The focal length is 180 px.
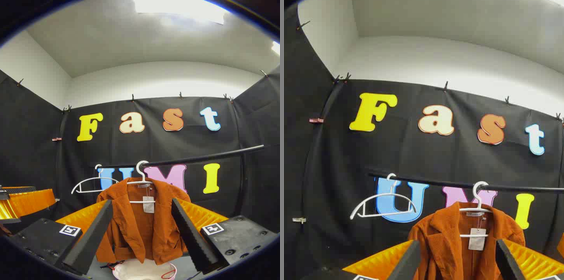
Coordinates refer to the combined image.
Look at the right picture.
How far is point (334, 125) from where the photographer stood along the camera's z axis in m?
1.113

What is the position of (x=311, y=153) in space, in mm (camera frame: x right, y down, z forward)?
(-797, 68, 1014)

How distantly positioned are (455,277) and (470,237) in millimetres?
154

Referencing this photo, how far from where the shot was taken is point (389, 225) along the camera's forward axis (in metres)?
0.917

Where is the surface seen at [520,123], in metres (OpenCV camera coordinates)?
(0.709, -0.159, 1.143)

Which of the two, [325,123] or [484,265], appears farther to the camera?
[325,123]

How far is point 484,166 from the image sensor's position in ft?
3.438

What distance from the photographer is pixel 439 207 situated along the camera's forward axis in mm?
959

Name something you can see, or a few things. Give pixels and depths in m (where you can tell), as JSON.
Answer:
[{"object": "rust-orange corduroy jacket", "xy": [453, 267], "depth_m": 0.347}, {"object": "black rail", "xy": [491, 187], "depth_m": 0.455}, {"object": "empty white plastic hanger", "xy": [382, 206]}]

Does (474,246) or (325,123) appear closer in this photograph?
(474,246)

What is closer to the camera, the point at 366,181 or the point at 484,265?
the point at 484,265

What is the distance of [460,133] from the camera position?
3.678 feet

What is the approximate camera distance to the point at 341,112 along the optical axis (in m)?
1.150

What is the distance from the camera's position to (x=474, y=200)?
96.0 centimetres

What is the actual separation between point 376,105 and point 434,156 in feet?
1.898

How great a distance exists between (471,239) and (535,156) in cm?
93.7

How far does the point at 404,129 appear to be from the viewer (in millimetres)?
1114

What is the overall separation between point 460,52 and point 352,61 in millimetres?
1278
